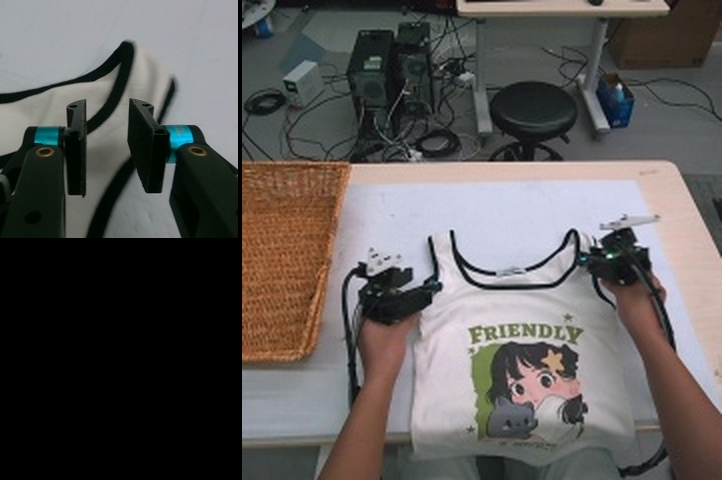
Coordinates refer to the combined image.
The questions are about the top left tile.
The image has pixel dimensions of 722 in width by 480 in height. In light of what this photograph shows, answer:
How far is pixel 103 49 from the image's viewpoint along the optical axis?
180 millimetres

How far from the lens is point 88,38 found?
184 mm

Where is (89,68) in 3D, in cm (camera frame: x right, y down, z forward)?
(-2.3, -3.9, 16.8)

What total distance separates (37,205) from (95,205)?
81 mm

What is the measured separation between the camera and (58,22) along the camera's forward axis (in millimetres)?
190

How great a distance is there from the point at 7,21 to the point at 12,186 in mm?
177

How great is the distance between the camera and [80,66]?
169 mm

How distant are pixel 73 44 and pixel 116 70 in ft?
0.149

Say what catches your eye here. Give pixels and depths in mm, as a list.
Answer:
- strap (140, 69): 169 mm

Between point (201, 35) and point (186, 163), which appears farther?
point (201, 35)

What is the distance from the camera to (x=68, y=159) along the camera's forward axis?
0.076 meters

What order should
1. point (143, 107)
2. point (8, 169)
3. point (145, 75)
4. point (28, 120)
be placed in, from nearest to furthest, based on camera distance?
point (8, 169) → point (143, 107) → point (28, 120) → point (145, 75)

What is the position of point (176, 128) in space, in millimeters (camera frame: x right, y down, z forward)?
(22, 4, 88)

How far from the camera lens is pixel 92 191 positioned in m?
0.126

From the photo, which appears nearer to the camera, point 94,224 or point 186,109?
point 94,224

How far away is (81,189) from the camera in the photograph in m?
0.082

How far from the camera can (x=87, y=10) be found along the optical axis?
0.660 feet
